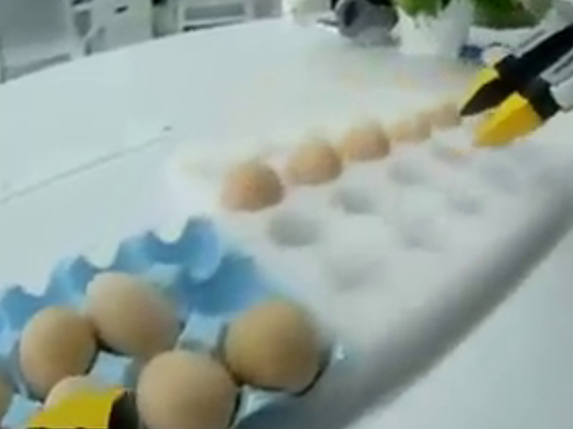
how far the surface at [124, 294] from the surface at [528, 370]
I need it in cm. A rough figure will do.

21 cm

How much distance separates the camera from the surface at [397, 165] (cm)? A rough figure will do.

33 cm

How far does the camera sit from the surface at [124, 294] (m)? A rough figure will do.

0.19 m

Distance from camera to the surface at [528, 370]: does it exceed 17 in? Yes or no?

no

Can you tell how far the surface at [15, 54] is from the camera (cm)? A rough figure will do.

161 cm

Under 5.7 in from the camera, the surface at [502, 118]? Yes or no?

no

